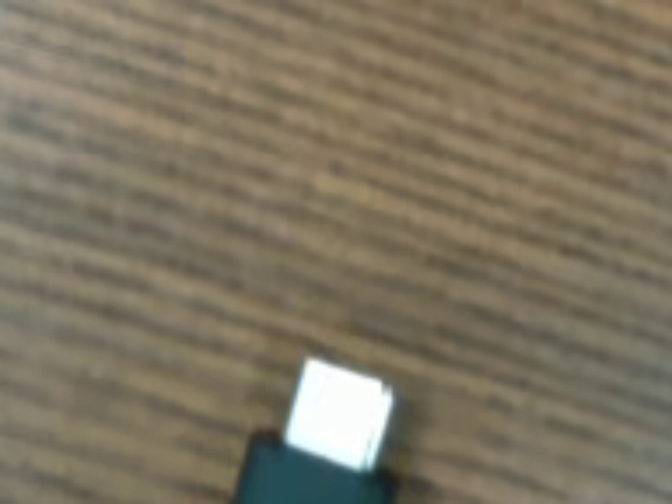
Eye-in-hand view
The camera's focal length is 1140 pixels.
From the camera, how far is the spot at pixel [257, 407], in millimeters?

around 94 mm

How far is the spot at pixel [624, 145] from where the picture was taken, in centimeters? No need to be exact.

around 9 cm

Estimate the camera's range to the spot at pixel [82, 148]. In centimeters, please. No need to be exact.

around 9 cm

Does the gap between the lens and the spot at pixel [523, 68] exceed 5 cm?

yes

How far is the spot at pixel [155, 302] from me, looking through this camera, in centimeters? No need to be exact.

around 9 cm

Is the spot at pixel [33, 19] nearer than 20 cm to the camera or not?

yes

